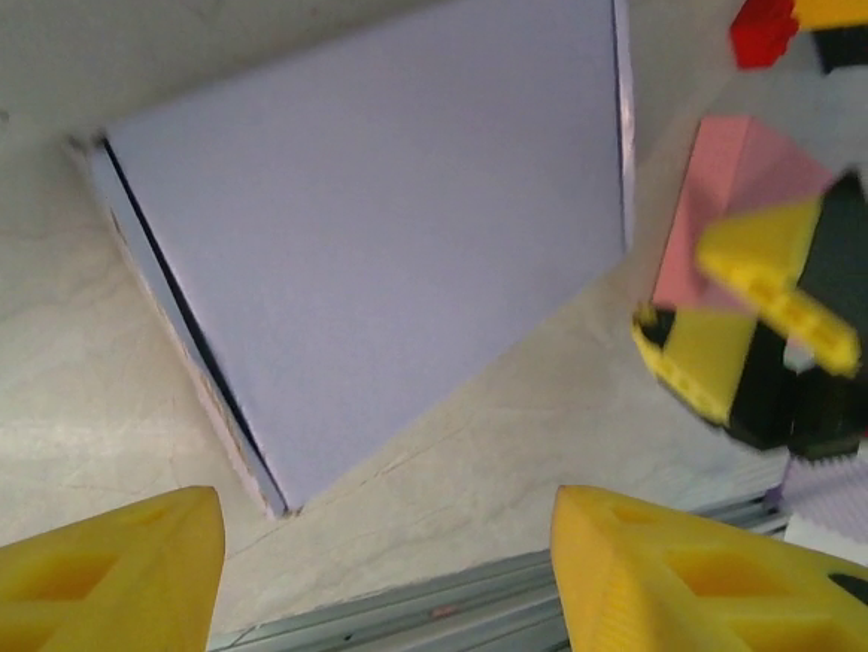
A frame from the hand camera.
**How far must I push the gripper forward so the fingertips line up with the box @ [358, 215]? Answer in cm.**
approx. 10.2 cm

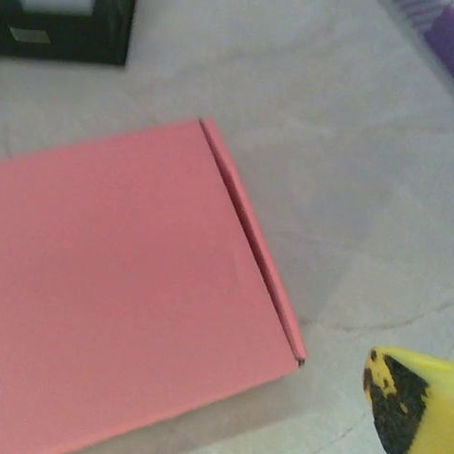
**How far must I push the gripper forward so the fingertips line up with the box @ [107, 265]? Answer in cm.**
approx. 6.9 cm

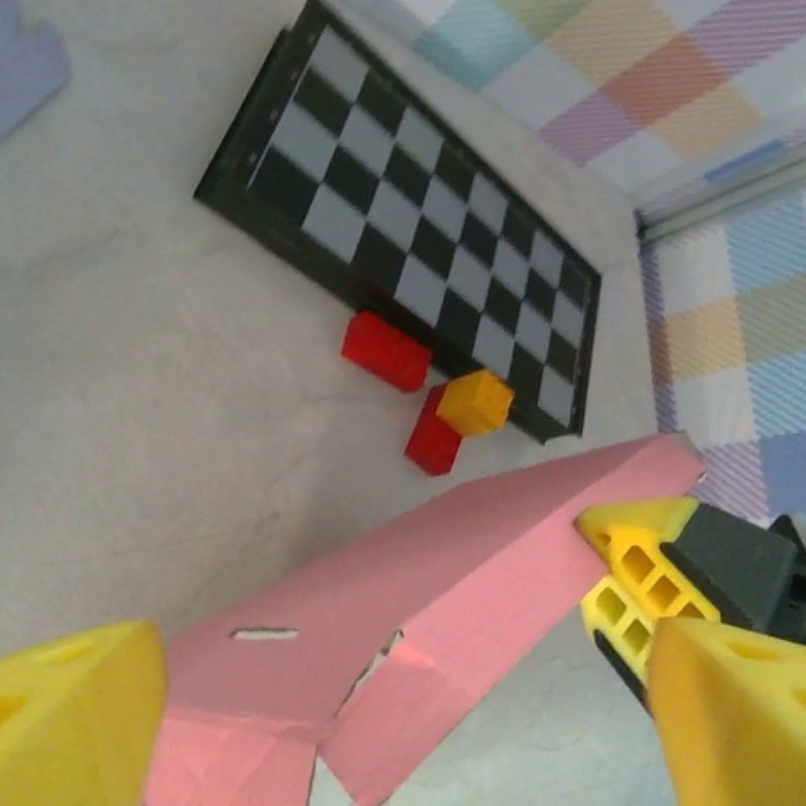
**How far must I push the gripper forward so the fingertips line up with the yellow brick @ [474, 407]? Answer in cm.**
approx. 34.4 cm

